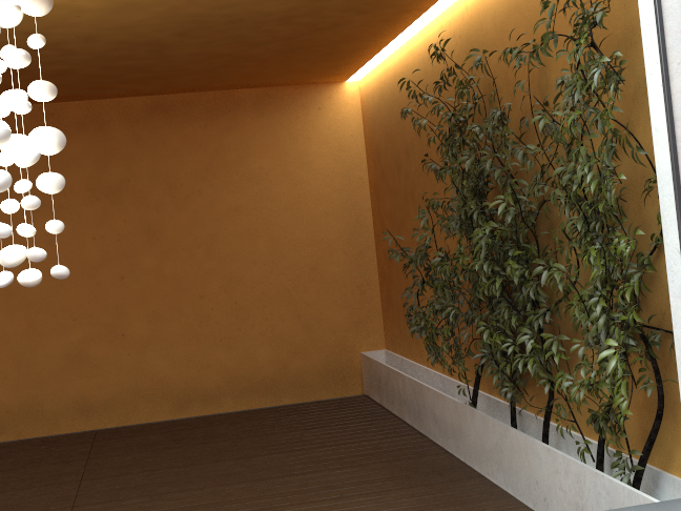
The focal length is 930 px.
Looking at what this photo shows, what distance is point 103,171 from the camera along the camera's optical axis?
27.8ft

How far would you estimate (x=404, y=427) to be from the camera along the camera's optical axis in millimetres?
7313

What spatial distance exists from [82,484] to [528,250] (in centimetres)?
359

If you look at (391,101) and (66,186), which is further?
(66,186)

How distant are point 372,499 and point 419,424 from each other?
169 centimetres

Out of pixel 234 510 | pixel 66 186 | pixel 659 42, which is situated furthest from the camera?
pixel 66 186

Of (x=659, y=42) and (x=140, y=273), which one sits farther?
(x=140, y=273)

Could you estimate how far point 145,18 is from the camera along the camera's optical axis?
5.64 metres

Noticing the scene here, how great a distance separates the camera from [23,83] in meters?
7.32

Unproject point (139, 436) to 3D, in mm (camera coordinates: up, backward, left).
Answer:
(-1532, -7908, 1705)

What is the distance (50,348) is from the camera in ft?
27.6

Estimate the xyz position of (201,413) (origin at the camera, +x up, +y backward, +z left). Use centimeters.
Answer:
(-146, -867, 129)

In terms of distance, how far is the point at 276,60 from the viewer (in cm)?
747

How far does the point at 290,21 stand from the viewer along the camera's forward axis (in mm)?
6145

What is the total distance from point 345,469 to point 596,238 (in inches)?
113

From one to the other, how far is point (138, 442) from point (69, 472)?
0.91 m

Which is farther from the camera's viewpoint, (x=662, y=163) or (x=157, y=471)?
(x=157, y=471)

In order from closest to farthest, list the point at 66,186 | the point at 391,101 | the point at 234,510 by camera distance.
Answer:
1. the point at 234,510
2. the point at 391,101
3. the point at 66,186

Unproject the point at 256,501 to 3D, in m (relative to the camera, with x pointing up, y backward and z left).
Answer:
(-1.48, -5.67, 0.51)

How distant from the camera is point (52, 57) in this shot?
646 centimetres

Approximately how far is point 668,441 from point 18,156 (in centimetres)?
298

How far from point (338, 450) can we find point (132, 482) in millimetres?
1459

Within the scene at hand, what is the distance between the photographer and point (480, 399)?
6381mm
